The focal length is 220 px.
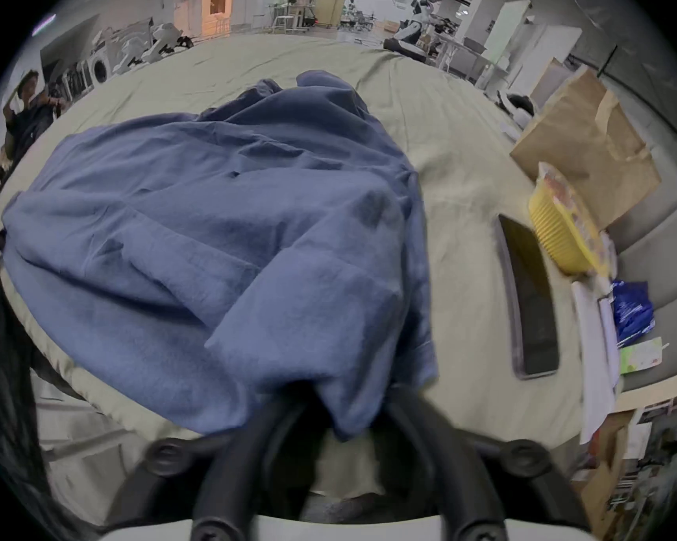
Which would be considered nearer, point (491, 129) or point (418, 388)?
point (418, 388)

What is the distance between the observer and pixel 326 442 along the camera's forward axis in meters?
0.097

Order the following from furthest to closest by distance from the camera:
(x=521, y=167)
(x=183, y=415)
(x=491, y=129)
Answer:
1. (x=491, y=129)
2. (x=521, y=167)
3. (x=183, y=415)

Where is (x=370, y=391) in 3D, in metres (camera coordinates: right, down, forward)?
(0.012, 0.047, 0.079)

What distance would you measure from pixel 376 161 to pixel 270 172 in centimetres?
9.2

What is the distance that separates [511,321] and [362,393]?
0.506ft

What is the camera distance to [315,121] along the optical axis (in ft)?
0.622

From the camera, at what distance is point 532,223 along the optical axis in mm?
223

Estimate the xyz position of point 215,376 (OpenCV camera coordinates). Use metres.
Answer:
(-0.066, 0.055, 0.099)

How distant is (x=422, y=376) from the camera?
0.119 metres

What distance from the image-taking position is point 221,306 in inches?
4.20

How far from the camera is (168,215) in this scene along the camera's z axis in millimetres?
131

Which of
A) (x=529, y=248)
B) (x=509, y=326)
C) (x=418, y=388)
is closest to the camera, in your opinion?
(x=418, y=388)

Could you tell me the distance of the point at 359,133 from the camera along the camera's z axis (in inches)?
7.64

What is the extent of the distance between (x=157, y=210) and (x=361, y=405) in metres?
0.186

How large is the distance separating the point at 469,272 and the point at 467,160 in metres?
0.180

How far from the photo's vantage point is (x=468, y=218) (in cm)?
18.8

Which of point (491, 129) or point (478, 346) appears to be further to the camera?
point (491, 129)

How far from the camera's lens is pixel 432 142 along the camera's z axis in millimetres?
238

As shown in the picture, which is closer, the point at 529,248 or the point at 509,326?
the point at 509,326

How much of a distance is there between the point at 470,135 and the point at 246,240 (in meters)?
0.377

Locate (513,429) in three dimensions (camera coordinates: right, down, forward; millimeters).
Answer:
(137, 125, 109)

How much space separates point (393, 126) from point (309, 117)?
0.365ft
